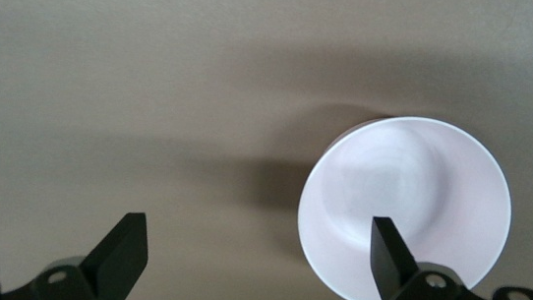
**Question:** my fingertips and the white bowl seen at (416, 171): how far apart (metres)? Roughly is fine. Digits only.
**Answer:** 0.13

